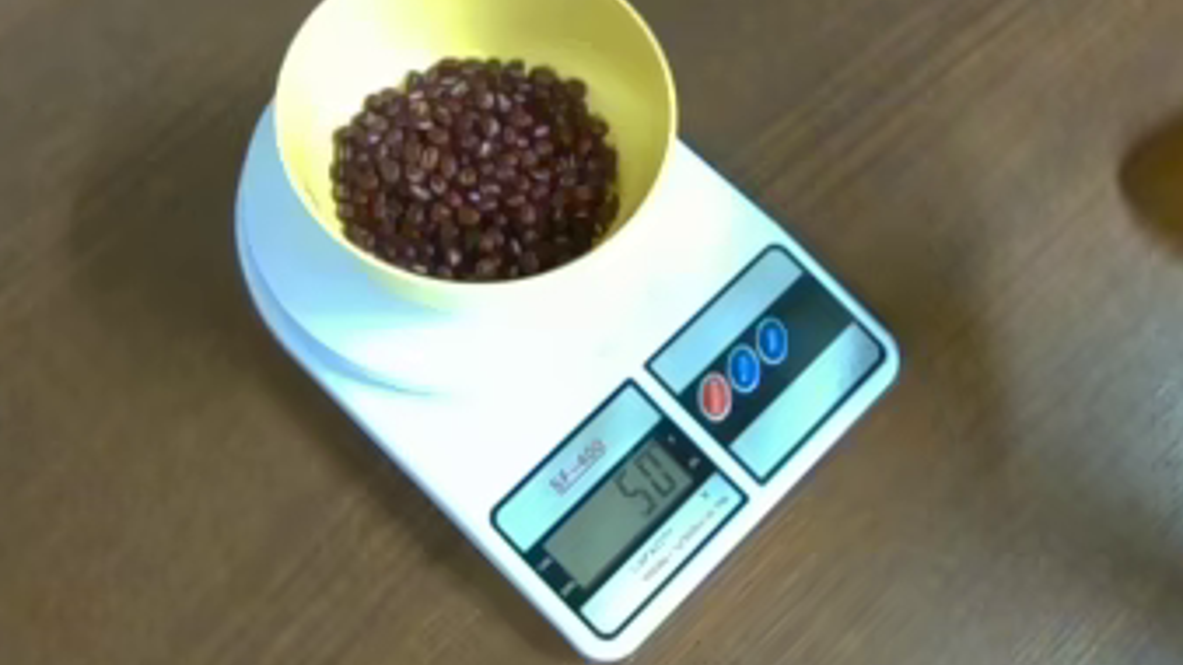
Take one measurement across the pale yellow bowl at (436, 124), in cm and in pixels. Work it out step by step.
True size ≈ 12.1 cm
Endpoints: (278, 124), (673, 124)
Size in the image = 673 - 278 = 395 px
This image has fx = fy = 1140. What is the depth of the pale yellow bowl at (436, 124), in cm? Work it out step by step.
Depth = focal length × true size / size in the image = 1140 × 12.1 / 395 = 34.9 cm
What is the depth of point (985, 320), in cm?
41.2
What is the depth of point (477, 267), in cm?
36.2
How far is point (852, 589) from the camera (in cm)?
37.9
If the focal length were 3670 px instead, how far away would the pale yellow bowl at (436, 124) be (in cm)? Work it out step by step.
Depth = focal length × true size / size in the image = 3670 × 12.1 / 395 = 112.4 cm
